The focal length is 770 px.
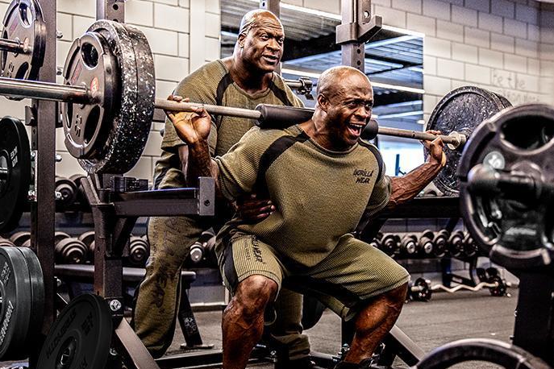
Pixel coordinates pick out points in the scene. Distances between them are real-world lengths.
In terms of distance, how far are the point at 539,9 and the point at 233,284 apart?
6692 millimetres

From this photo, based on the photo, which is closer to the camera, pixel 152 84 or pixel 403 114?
pixel 152 84

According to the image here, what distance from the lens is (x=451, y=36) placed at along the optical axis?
7.25 m

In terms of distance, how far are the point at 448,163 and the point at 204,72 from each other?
119cm

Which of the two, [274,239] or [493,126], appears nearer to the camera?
[493,126]

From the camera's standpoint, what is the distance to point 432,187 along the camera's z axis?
19.8ft

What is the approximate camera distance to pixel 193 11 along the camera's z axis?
18.4 ft

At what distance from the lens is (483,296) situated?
21.1 ft

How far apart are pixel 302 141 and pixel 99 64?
64 centimetres

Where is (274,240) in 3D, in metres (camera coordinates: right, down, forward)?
(-0.01, 0.18, 2.41)

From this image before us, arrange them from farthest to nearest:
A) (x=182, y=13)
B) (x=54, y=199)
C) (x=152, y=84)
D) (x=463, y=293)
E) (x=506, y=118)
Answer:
(x=463, y=293) > (x=182, y=13) > (x=54, y=199) > (x=152, y=84) > (x=506, y=118)

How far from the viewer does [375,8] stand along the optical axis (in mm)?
6654

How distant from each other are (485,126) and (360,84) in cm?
125

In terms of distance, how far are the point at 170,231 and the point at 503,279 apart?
4876mm

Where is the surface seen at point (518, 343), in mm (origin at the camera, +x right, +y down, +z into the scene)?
(376, 249, 1174)

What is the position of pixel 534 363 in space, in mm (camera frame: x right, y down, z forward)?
(367, 256, 1069)

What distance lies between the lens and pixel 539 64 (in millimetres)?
7976

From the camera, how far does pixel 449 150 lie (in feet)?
11.1

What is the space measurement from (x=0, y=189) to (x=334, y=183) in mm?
1308

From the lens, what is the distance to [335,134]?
2.40 meters

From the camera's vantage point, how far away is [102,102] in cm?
220

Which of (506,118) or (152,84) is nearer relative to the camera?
(506,118)

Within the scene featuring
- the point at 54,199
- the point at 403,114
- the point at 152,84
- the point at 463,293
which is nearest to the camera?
the point at 152,84
